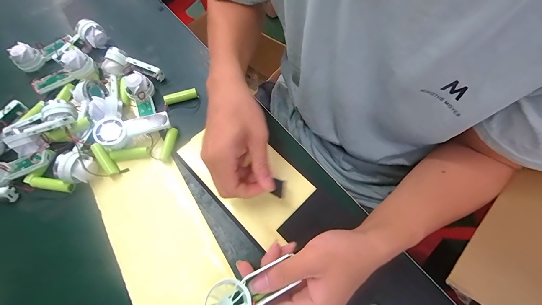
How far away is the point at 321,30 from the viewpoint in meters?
0.251

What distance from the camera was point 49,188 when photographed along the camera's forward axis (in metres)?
0.322

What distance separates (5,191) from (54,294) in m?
0.141

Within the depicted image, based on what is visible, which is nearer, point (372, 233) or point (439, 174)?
point (372, 233)

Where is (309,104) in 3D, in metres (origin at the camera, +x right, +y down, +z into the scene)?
(0.053, -0.065, 0.332)

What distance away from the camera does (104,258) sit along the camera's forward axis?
30.9cm

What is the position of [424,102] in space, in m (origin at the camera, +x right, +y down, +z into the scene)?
(0.160, -0.052, 0.254)

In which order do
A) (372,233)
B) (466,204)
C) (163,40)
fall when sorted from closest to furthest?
(372,233) < (466,204) < (163,40)

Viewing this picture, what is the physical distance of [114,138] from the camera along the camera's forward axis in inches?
12.74

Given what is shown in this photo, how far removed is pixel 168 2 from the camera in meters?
0.891

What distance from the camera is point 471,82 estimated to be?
0.697 feet

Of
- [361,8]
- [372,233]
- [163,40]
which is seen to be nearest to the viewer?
[361,8]

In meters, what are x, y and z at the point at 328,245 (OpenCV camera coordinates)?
(0.054, 0.088, 0.233)

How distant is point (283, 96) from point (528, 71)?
35.9 centimetres

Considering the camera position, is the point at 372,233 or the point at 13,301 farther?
the point at 13,301

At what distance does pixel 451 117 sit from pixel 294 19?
193mm

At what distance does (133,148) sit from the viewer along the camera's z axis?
33.8 centimetres

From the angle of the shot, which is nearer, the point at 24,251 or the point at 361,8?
the point at 361,8

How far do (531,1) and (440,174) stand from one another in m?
0.192

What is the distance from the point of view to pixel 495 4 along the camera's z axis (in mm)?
165

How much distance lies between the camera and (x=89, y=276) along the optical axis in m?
0.304

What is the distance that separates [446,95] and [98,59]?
1.718ft

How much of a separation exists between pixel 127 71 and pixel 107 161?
0.525 feet
